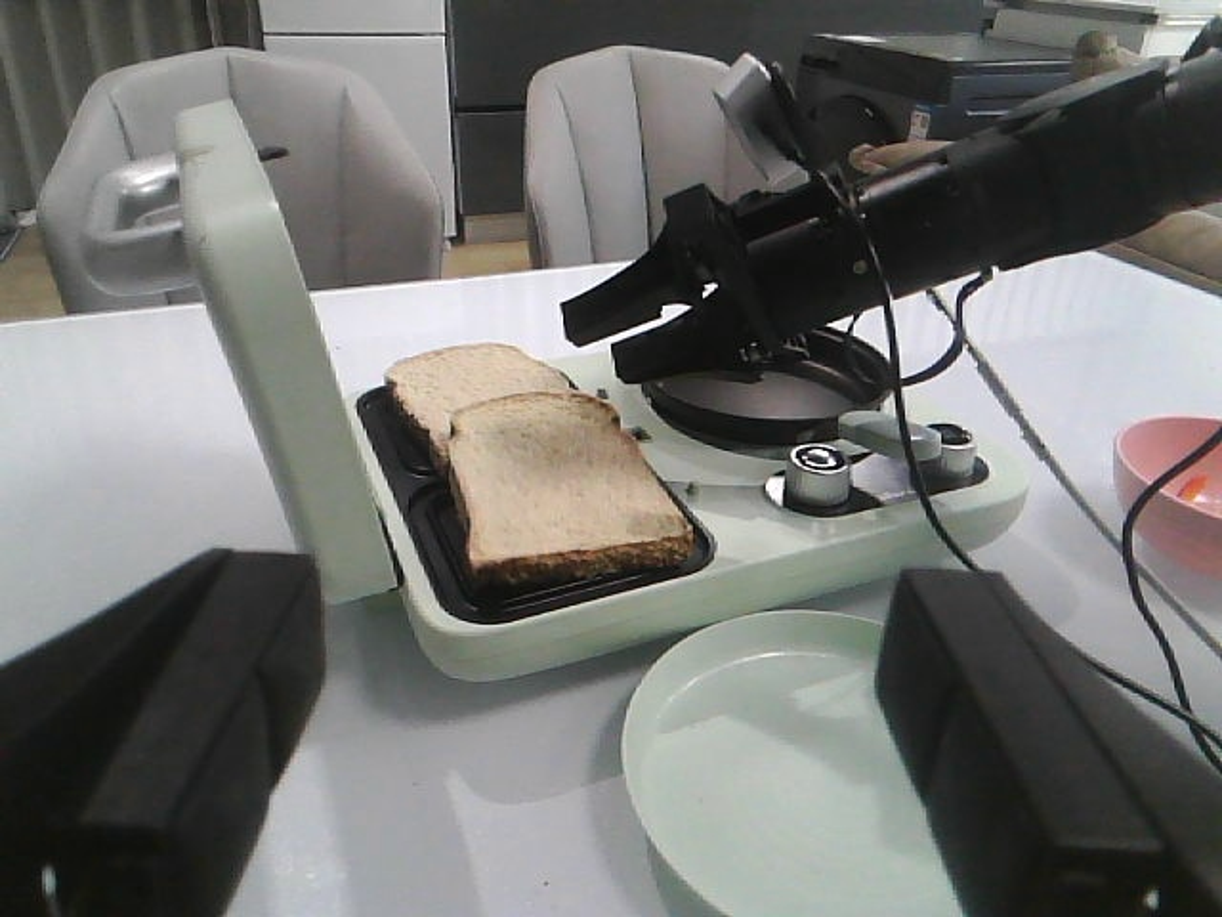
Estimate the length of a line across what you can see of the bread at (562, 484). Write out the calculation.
Actual span ≈ 9.9 cm
Edge pixels: (457, 500), (650, 471)
Apparent span = √((650 - 457)² + (500 - 471)²) = 195 px
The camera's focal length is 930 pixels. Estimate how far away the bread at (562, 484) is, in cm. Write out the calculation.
Depth = focal length · actual span / apparent span = 930 · 9.9 / 195 = 47.2 cm
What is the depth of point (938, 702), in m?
0.093
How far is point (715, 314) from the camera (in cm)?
42.2
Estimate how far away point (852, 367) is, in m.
0.626
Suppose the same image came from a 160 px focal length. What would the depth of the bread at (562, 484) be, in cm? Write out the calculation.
Depth = focal length · actual span / apparent span = 160 · 9.9 / 195 = 8.1 cm
